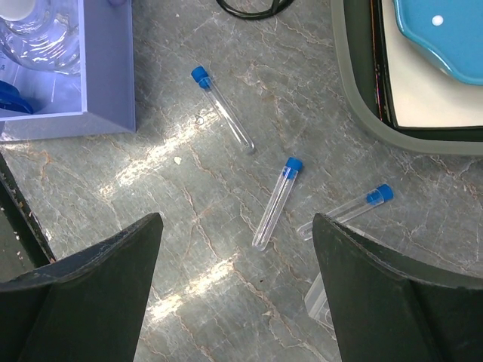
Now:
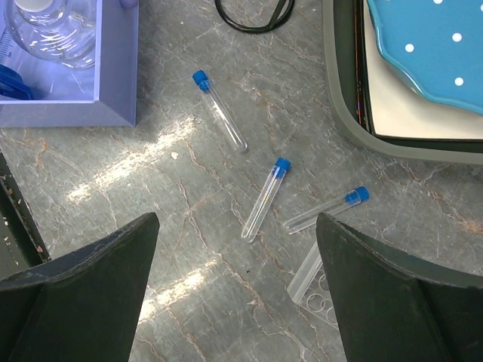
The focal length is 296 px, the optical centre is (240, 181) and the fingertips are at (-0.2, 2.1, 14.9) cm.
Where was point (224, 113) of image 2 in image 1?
[227, 111]
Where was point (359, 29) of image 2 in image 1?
[375, 2]
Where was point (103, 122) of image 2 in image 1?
[103, 130]
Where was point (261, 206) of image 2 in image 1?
[272, 210]
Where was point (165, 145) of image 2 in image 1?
[167, 150]
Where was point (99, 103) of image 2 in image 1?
[89, 114]
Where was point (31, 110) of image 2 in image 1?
[32, 122]
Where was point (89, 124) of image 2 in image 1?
[89, 132]
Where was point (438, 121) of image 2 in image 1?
[474, 105]
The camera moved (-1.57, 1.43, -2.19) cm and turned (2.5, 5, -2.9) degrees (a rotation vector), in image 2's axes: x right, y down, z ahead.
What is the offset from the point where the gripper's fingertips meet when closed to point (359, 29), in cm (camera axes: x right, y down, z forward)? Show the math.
In image 1: (375, 2)
Lens distortion: small
With the camera's turn undone = (375, 2) rotated by (-2.5, -5, 2.9) degrees = (350, 31)
Shift in x = 350 - 359 = -9 px, too small to triangulate
Estimated depth ≈ 26.7 cm
Right of the camera ≈ 10.9 cm
Down from the camera ≈ -14.0 cm
Offset = (right, down, depth) - fingertips = (10.9, -14.0, 26.7) - (-0.2, 2.1, 14.9) = (11.1, -16.1, 11.8) cm
Between the fingers? no
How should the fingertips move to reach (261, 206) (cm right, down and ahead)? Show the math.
In image 1: (272, 210)
Lens distortion: small
With the camera's turn undone = (272, 210) rotated by (-2.5, -5, 2.9) degrees = (244, 224)
Shift in y = 224 - 206 = 18 px
Pixels from centre = 224 - 181 = 43 px
Depth = (focal length * move down - pixels from centre * move ahead) / shift = (296 * 1.43 - 43 * (-2.19)) / 18 = (423.28 - (-94.17)) / 18 = 517.45 / 18 = 28.7 cm
Right of the camera = (x - centre x) * depth / focal length = (261 - 240) * 28.7 / 296 = 2.0 cm
Down from the camera = (y - centre y) * depth / focal length = (206 - 181) * 28.7 / 296 = 2.4 cm
Offset = (right, down, depth) - fingertips = (2.0, 2.4, 28.7) - (-0.2, 2.1, 14.9) = (2.2, 0.3, 13.8) cm
Between the fingers? no
